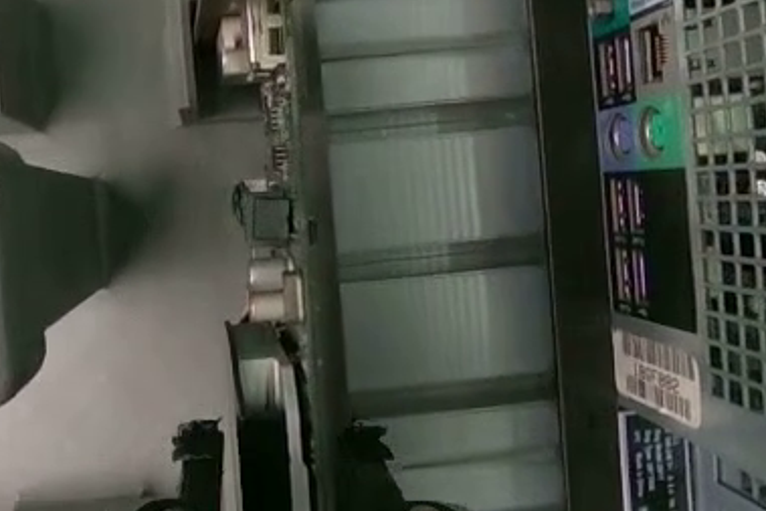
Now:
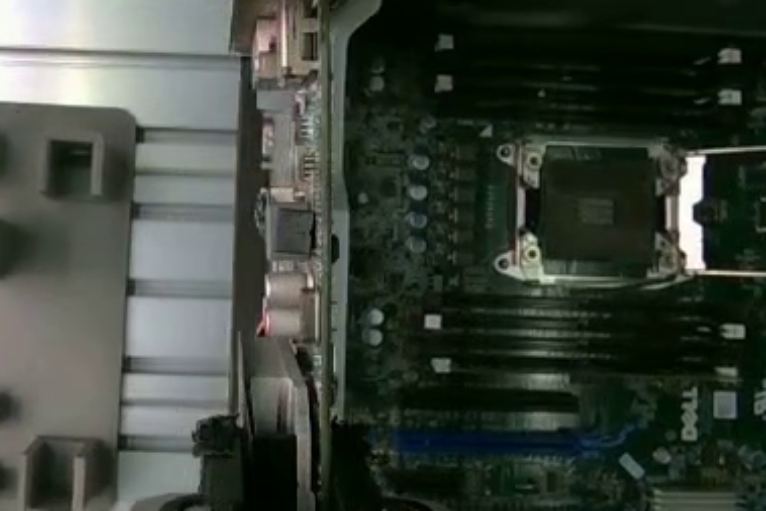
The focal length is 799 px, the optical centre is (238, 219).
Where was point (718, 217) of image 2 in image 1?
out of view
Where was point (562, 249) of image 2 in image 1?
out of view
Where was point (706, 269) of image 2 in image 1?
out of view
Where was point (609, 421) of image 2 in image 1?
out of view
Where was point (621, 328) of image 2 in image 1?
out of view
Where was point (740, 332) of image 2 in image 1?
out of view
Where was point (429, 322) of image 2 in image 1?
out of view
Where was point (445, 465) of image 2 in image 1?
out of view
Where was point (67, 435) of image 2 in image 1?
out of view
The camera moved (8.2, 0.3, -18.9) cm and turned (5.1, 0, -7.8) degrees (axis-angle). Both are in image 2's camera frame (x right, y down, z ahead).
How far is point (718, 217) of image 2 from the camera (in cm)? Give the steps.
Same point in image 1: out of view, so can't triangulate
Depth by eye ≈ 40.3 cm
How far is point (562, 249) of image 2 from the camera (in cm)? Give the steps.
Same point in image 1: out of view, so can't triangulate
Depth by eye ≈ 39.9 cm
